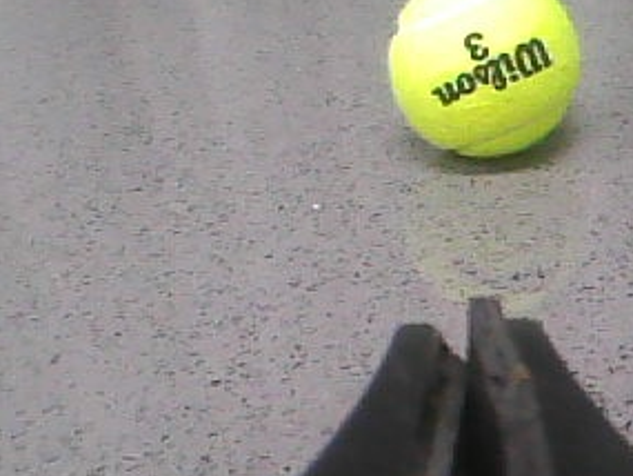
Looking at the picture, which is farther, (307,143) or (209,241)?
(307,143)

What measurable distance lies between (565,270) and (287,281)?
0.083 meters

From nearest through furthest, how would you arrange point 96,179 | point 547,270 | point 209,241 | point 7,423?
point 7,423, point 547,270, point 209,241, point 96,179

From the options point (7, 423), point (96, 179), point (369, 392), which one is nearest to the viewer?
point (369, 392)

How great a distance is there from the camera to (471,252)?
33.2 centimetres

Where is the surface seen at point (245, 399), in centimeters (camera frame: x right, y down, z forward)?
(-1.7, 4.0, 28.4)

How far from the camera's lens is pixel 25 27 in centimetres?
65.9

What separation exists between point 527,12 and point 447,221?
0.076m

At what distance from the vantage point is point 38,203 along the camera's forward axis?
0.418 metres

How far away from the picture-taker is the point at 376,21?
0.577 meters

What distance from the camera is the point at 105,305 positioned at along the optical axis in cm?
33.9

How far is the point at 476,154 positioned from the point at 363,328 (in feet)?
0.346

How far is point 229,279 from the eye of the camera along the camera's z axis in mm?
341

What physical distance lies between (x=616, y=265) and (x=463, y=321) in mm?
51

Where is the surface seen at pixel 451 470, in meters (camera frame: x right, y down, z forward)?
(0.012, 0.021, 0.099)

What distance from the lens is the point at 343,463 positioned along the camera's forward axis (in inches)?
3.57

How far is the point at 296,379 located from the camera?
287mm

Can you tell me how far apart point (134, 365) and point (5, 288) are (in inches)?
2.94

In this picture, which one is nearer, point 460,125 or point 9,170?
point 460,125

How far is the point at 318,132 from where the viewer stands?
1.445 ft

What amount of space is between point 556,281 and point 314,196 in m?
0.107

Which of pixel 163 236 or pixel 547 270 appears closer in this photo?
pixel 547 270

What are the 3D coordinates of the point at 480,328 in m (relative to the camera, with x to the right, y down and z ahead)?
(0.018, 0.010, 0.118)
